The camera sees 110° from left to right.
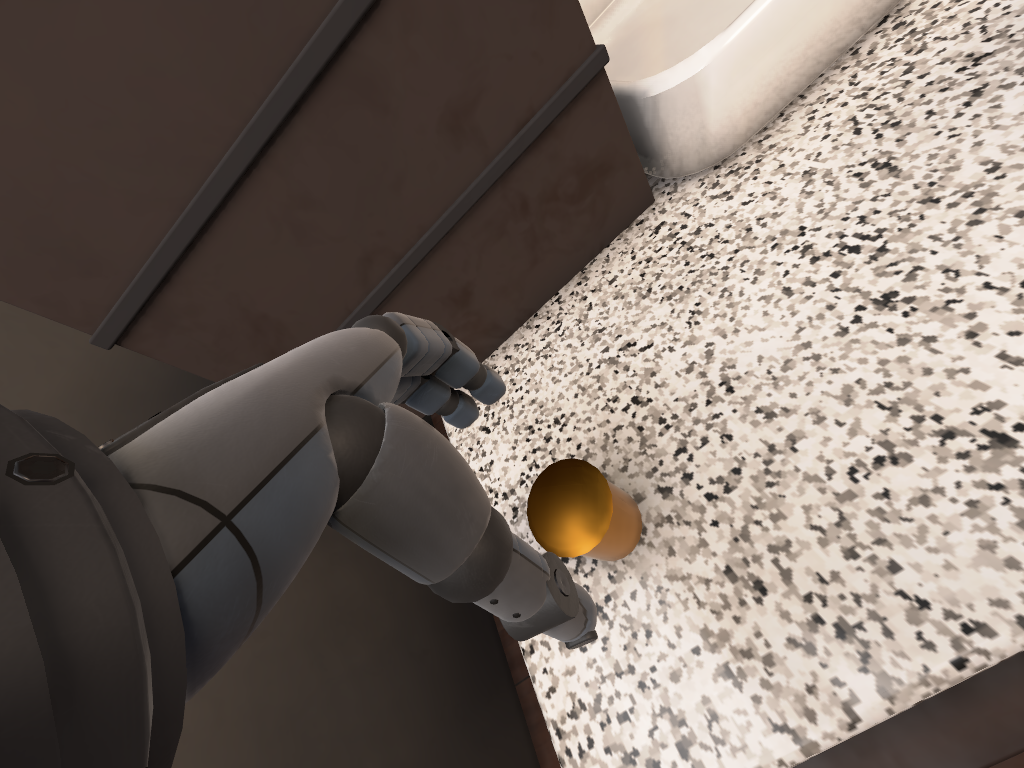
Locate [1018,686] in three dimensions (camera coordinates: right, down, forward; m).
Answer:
(0.225, 0.134, 0.160)

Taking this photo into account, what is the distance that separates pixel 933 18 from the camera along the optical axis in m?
0.274

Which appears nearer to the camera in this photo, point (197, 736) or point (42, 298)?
point (42, 298)

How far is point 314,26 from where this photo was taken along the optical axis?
20.5 centimetres

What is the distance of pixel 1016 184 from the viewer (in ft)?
0.661

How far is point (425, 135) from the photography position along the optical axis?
0.840 feet

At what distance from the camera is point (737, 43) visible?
0.875ft

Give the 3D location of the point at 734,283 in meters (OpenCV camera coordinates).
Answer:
(0.168, -0.076, 0.273)

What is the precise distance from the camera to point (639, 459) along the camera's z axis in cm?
25.7

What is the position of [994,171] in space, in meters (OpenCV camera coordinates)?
(0.280, -0.123, 0.210)

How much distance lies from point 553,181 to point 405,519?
0.317 metres

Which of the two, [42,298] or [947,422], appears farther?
[42,298]

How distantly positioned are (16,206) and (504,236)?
30.1cm

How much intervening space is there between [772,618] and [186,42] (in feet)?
1.402

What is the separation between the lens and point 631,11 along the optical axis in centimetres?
54.6

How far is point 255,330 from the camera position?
0.295 m

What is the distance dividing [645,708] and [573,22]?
1.402 ft

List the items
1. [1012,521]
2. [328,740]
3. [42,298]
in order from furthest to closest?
[328,740]
[42,298]
[1012,521]

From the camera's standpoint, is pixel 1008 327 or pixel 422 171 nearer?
pixel 1008 327

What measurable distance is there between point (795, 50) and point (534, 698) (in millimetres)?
1347

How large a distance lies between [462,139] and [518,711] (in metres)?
1.295

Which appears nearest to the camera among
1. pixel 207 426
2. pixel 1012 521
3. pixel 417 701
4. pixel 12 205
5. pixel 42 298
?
pixel 207 426

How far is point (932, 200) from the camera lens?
0.222m
